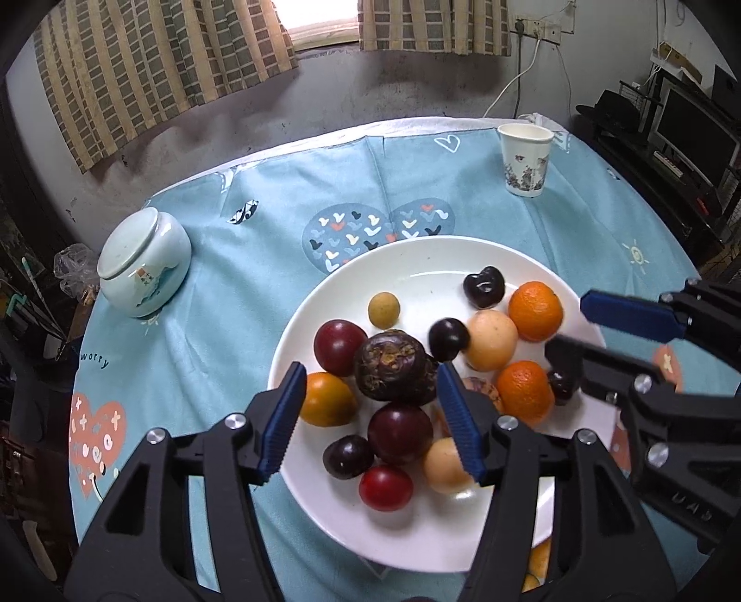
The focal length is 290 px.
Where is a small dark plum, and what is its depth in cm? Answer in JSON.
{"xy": [447, 339], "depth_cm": 17.6}
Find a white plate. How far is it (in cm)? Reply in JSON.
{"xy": [417, 259], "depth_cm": 24.1}
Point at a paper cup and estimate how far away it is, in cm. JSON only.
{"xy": [525, 159], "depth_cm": 27.0}
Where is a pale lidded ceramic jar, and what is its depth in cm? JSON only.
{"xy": [143, 261], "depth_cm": 22.9}
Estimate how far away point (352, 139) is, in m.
0.413
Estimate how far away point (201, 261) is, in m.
0.303
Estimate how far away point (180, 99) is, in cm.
52.8
